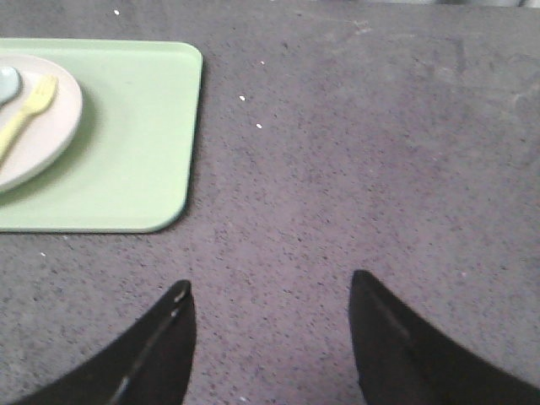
with the green tray near <119, 180> as reference, is the yellow fork near <40, 99> up or down in the image -> up
Based on the image, should the gripper go right or left to steer clear of the green tray near <119, 180>? -> right
Does the claw lie to the right of the plate near <47, 135> here? -> yes
Relative to the yellow fork near <40, 99>, where is the plate near <47, 135> along the camera's left/right, up/down and forward/back axes? -> right 24 mm, down 43 mm, back 30 mm
Moving the gripper 200 mm ahead, are its fingertips carried past the green tray near <119, 180>? -> no
